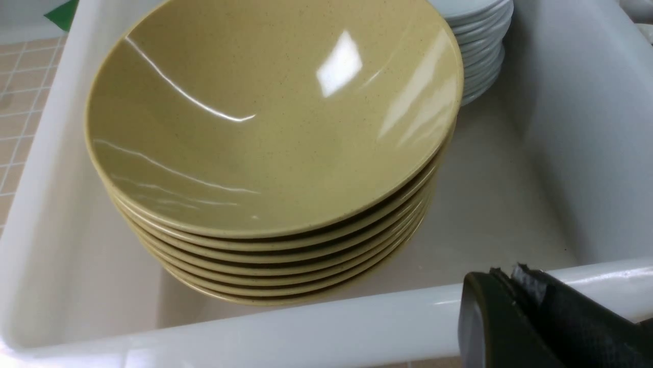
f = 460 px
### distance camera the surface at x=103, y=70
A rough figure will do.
About 29 cm

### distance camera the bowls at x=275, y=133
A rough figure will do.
About 36 cm

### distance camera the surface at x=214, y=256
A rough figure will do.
About 25 cm

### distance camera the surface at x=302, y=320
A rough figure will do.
About 22 cm

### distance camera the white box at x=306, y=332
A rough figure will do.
About 21 cm

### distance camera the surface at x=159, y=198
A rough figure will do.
About 29 cm

